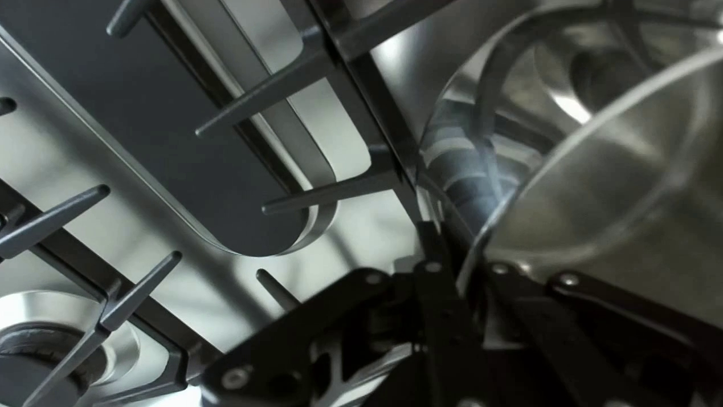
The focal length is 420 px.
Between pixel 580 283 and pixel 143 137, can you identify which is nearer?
pixel 580 283

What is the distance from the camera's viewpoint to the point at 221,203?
0.918 ft

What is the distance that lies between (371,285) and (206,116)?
176mm

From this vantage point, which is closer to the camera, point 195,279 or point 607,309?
point 607,309

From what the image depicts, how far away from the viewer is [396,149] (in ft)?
0.824

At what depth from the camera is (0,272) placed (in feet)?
1.115

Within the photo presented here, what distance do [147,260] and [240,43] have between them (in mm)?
230

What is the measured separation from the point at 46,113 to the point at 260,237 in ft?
0.561

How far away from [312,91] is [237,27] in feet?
0.190

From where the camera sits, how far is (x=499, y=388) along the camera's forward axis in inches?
3.12

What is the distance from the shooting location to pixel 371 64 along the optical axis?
8.76 inches

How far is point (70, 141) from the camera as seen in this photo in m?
0.307

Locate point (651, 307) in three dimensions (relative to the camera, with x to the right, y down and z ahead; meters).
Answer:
(0.074, 0.027, 0.107)

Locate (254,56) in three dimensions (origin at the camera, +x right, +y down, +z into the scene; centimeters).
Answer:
(-6.6, -9.1, 25.8)

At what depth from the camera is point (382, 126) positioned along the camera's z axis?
24.4 cm

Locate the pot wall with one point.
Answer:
(623,187)

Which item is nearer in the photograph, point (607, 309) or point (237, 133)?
point (607, 309)

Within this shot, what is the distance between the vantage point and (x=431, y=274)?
12.3 cm
